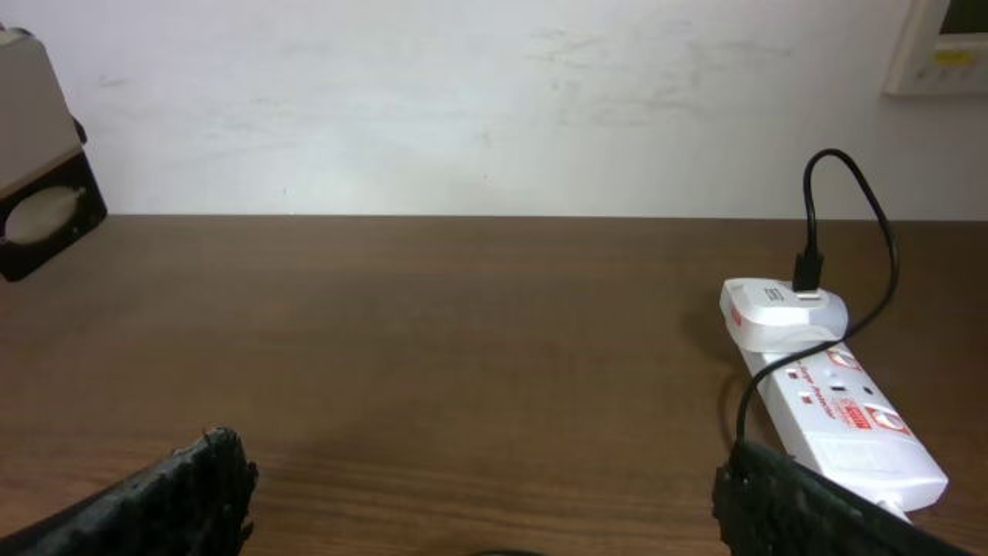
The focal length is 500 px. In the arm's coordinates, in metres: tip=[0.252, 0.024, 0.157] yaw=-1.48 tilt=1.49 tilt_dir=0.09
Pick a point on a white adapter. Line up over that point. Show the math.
White adapter: at (845, 434)
Spot straight below the gripper: below the picture
Error right in the picture ≈ 0.189 m
Error up in the picture ≈ 0.131 m
Picture right, in the arm's axes = (cos(yaw), sin(yaw)) = (cos(-1.48), sin(-1.48)) = (0.091, -0.996)
Picture up, in the arm's axes = (-sin(yaw), cos(yaw)) = (0.996, 0.091)
Move = error right × picture right + error up × picture up = 0.189 × (0.091, -0.996) + 0.131 × (0.996, 0.091) = (0.148, -0.176) m
Target = tip + move = (0.252, 0.024) + (0.148, -0.176) = (0.400, -0.152) m
Length of the move = √(0.148² + (-0.176)²) = 0.230 m
Lined up before moving (within 0.02 m)? 0.230 ≥ 0.02, so no
